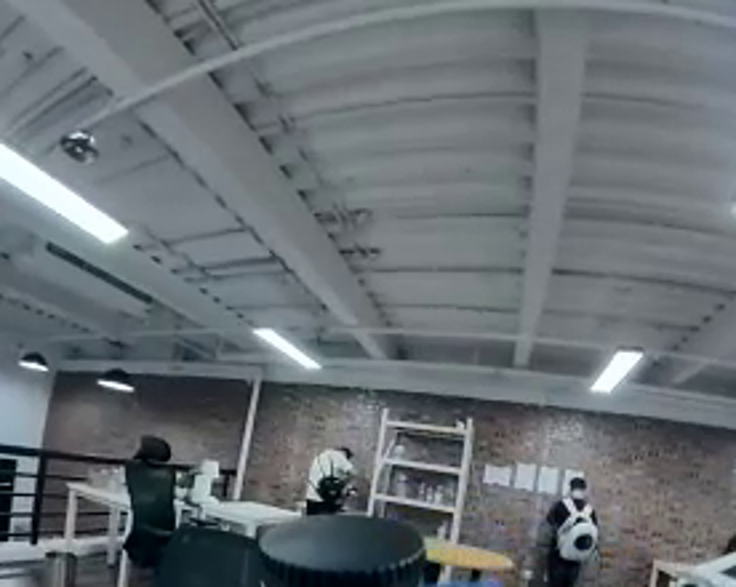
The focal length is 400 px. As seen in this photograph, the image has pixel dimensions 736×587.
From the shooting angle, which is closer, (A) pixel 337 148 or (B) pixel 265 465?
(A) pixel 337 148

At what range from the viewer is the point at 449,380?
16.082 feet

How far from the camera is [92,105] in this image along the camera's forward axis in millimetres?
2027

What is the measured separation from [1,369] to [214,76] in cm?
528.2

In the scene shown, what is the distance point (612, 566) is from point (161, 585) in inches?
186.52

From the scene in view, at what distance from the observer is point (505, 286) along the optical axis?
11.544 feet

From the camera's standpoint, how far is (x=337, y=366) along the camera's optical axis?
531.6cm

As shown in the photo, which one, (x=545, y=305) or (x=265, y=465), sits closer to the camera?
(x=545, y=305)

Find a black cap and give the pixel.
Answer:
(345, 572)

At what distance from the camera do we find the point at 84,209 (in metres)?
1.962

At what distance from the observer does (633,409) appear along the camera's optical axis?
4.249 metres

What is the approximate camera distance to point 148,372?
225.70 inches

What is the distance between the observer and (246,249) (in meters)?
3.473

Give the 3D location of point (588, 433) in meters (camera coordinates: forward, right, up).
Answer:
(4.262, 2.607, -1.472)

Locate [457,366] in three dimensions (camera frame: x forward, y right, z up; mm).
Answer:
(4437, 1001, -781)

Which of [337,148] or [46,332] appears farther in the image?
[46,332]

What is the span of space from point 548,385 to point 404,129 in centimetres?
362.6

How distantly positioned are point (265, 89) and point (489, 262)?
6.670ft
